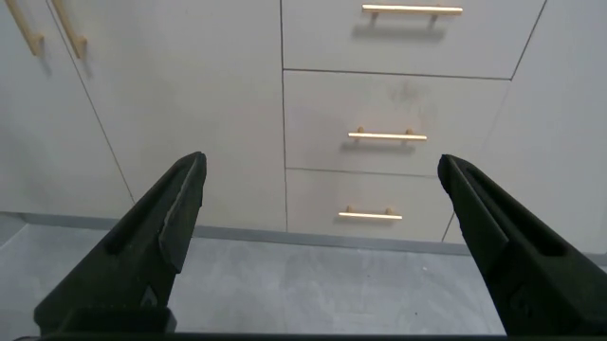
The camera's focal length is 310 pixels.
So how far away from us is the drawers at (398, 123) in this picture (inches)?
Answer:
Approximately 24.4 inches.
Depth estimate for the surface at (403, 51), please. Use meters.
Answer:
Approximately 0.538 meters.
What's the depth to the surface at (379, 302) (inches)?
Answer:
Approximately 32.1 inches.
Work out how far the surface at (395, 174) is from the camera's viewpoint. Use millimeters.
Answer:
Approximately 696 millimeters.
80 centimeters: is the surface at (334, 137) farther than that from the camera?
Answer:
No.
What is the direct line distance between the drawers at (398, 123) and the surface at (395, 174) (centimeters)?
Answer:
Approximately 12.9 centimeters.
